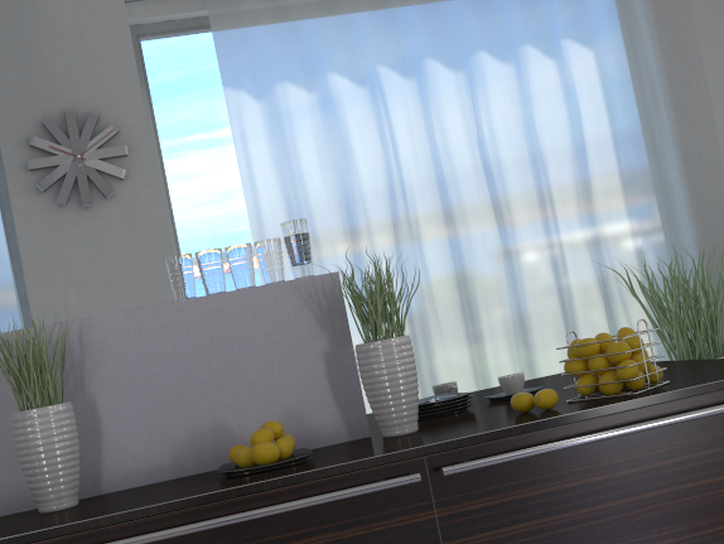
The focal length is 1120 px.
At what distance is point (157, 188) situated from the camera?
5754 mm

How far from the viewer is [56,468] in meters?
2.58

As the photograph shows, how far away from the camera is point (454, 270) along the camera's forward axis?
6.13m

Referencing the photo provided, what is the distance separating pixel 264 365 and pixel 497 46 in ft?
12.8

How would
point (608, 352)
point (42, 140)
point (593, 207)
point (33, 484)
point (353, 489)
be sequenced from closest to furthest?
point (353, 489)
point (33, 484)
point (608, 352)
point (42, 140)
point (593, 207)

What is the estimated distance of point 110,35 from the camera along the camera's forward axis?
5.78 m

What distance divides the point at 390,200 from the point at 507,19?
1.26 metres

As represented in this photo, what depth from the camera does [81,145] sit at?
563 centimetres

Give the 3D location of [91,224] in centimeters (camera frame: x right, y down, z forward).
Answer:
(-138, -24, 566)

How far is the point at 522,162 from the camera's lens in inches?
248

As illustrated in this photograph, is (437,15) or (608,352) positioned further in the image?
(437,15)

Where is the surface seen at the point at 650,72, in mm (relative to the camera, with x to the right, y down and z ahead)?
(1658, -1147, 6545)

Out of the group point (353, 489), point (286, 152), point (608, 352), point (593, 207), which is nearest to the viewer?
point (353, 489)

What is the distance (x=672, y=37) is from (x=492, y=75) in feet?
3.73

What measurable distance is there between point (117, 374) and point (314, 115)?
3421mm

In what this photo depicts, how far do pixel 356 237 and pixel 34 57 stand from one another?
1.92 m

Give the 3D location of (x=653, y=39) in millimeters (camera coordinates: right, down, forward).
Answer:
(1702, -1354, 6637)

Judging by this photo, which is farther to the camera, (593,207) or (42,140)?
(593,207)

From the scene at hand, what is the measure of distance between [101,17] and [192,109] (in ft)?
2.27

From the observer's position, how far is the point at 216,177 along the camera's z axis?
20.1 feet

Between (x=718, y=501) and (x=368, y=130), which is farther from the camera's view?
(x=368, y=130)

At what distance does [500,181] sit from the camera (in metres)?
6.32

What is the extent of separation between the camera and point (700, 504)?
2650 mm
